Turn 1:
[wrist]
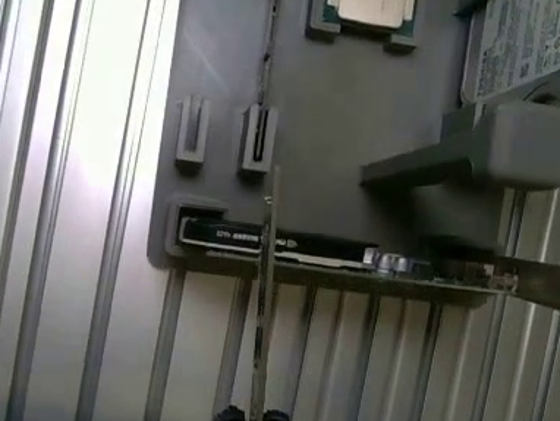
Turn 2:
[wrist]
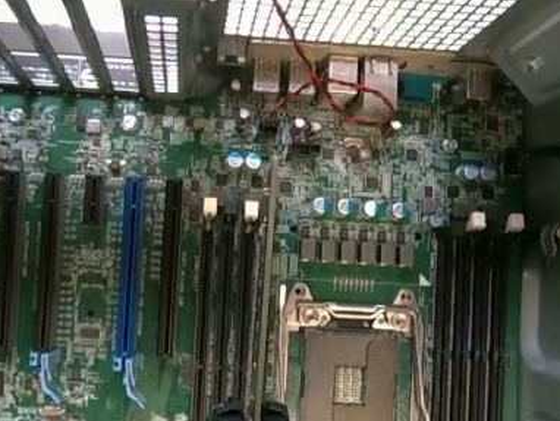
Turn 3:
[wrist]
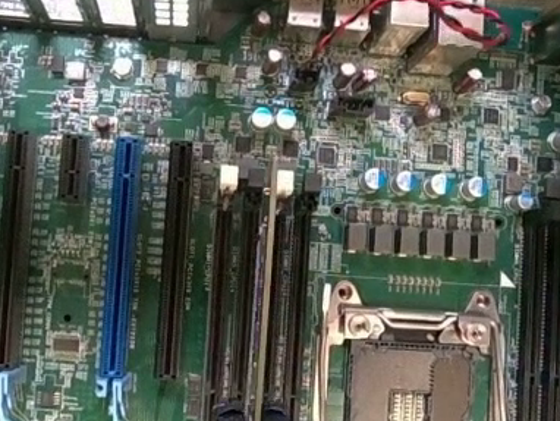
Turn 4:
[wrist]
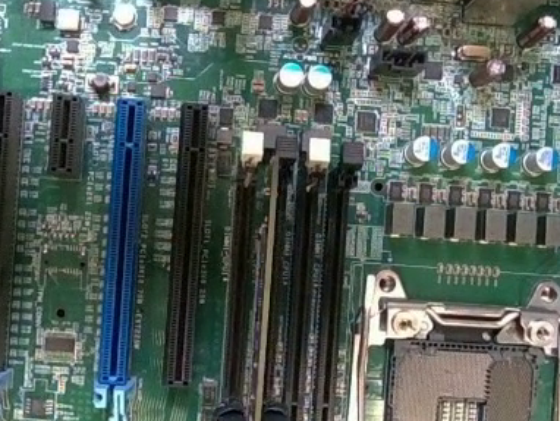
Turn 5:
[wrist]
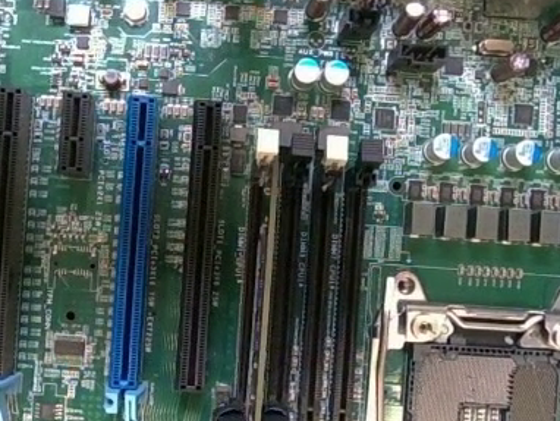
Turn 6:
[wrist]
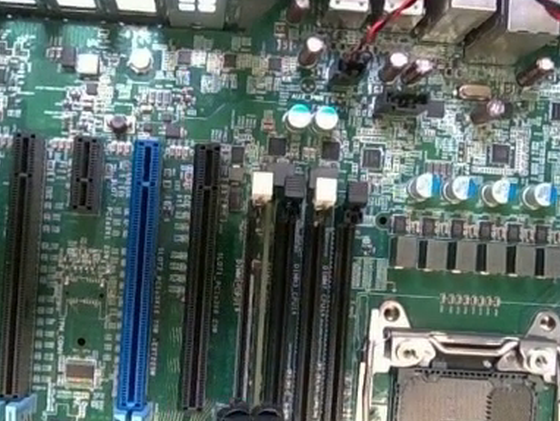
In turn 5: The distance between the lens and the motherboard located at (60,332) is 17.5 centimetres.
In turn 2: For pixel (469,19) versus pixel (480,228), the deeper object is pixel (480,228).
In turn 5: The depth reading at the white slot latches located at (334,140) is 17.6 centimetres.
